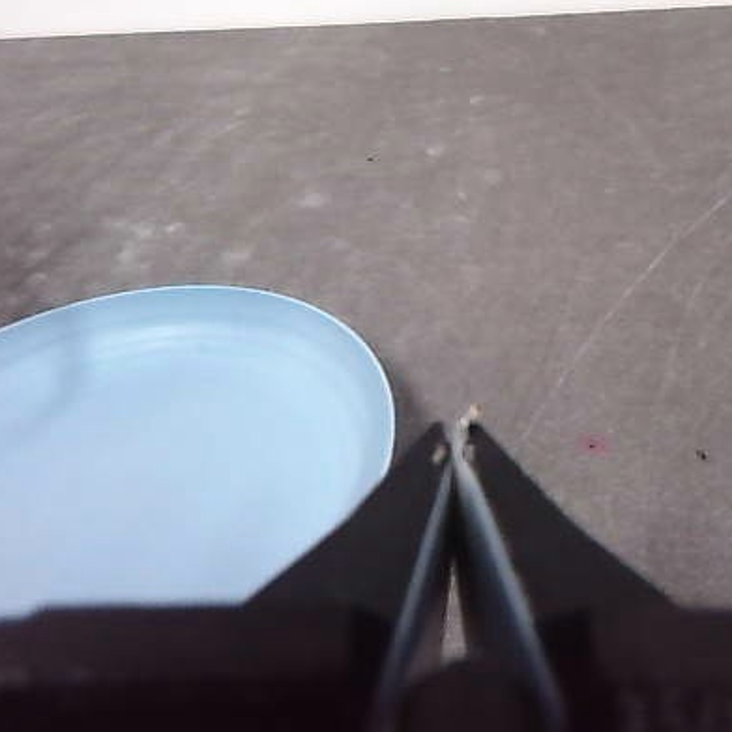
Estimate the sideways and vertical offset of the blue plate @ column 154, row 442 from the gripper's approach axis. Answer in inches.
Left by 4.4 inches, then down by 3.8 inches.
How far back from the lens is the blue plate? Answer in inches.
12.4 inches.
